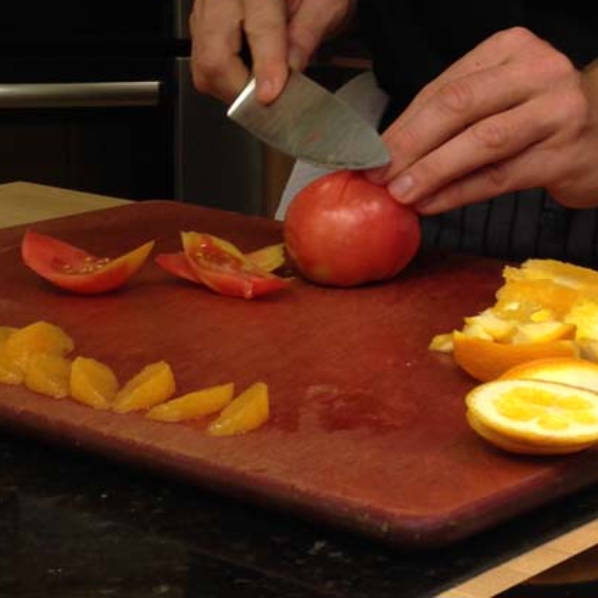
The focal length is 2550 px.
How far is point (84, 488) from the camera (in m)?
1.188
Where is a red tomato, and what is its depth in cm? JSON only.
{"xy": [350, 232], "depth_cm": 147.1}
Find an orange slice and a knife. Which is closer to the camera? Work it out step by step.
Orange slice: at (542, 416), depth ≈ 117.7 cm
Knife: at (311, 125), depth ≈ 152.4 cm
Depths: 117.7 < 152.4
Answer: orange slice
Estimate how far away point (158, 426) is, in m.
1.216
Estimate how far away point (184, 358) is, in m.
1.338
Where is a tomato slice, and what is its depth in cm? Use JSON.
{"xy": [79, 263], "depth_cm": 149.4}
